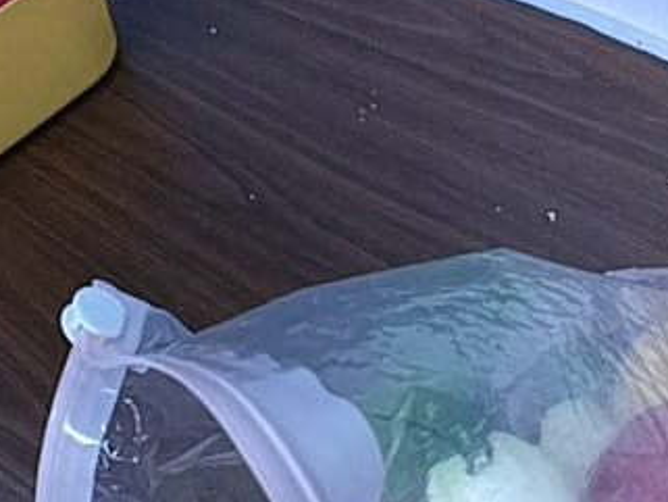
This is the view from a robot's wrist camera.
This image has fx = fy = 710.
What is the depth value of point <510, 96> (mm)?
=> 450 millimetres
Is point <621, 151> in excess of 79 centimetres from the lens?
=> Nope
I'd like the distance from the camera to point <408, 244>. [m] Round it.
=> 0.41 metres
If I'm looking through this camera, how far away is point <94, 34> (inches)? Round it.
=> 18 inches
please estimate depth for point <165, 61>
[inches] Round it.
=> 20 inches
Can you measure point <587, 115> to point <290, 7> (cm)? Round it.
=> 23 centimetres
